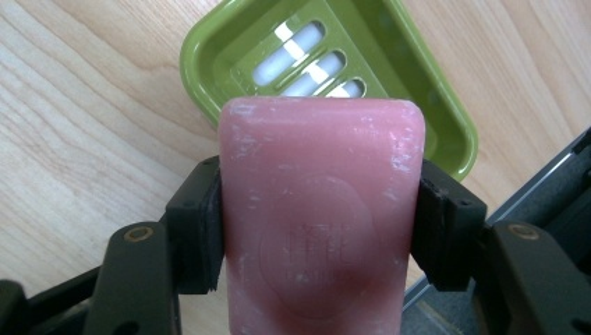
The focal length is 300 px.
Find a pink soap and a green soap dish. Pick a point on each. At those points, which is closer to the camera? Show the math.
Pink soap: pixel (321, 155), depth ≈ 7.4 cm
Green soap dish: pixel (333, 48), depth ≈ 14.9 cm
Compare the depths: 7.4 < 14.9
Answer: pink soap
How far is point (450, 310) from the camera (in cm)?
101.0
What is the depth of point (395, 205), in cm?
7.8
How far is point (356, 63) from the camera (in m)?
0.151
